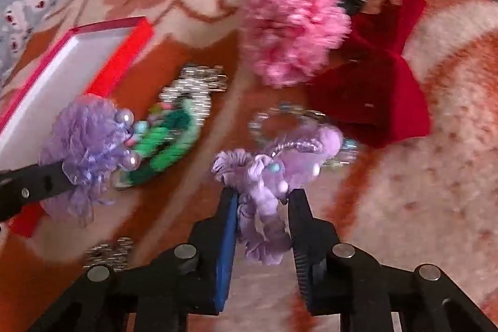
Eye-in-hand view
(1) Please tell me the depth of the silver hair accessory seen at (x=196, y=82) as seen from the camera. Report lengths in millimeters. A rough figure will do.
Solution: 256 millimetres
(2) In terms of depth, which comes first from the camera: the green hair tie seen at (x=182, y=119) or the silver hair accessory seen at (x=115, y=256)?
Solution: The silver hair accessory
